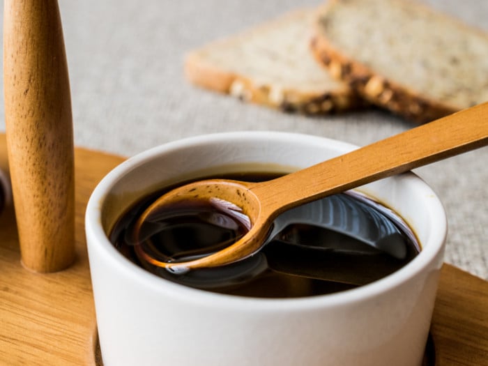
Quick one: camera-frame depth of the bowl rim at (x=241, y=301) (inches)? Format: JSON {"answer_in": 7.7}
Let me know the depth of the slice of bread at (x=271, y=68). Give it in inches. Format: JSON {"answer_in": 16.5}
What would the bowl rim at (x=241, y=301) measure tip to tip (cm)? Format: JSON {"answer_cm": 7.1}
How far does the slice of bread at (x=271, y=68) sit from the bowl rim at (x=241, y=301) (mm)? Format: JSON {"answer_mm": 234}
